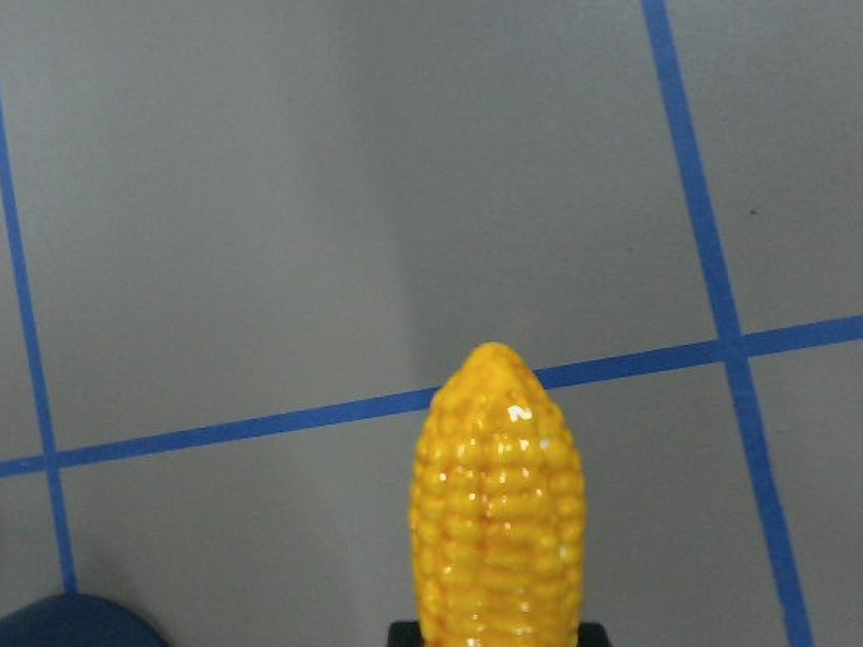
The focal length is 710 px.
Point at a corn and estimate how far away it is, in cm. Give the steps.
Position in the image: (497, 492)
Endpoints: (411, 495), (583, 495)
Size in pixels = 583 - 411 = 172 px
Physical size ~ 3.5 cm
Depth = focal length * physical size / size in pixels = 710 * 3.5 / 172 = 14.4 cm
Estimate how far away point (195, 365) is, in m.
0.401
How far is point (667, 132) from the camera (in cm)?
32.3
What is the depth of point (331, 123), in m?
0.376
